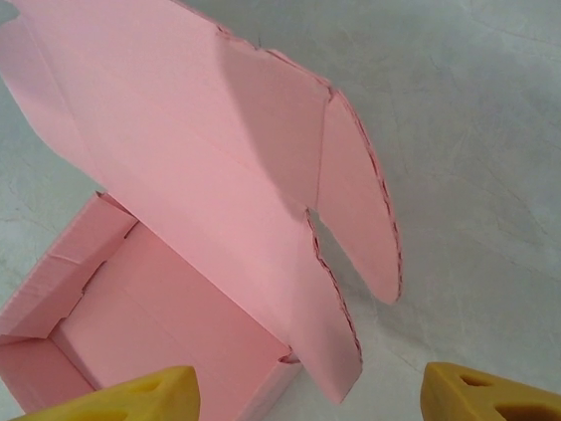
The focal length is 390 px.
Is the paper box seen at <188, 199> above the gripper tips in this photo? yes
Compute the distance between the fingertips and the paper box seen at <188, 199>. 9.1 cm
